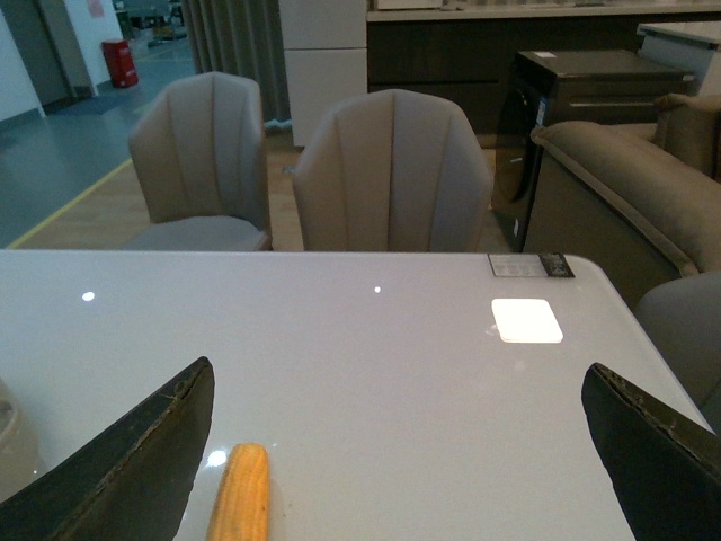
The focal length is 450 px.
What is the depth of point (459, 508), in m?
0.425
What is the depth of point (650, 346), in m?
0.623
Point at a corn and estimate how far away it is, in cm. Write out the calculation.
Position in the image: (239, 519)
Opposite edges: (218, 491), (268, 494)
Apparent size = √((268 - 218)² + (494 - 491)²) = 50 px
True size ≈ 4.2 cm
Depth = focal length × true size / apparent size = 450 × 4.2 / 50 = 37.8 cm
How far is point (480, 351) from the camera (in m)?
0.618
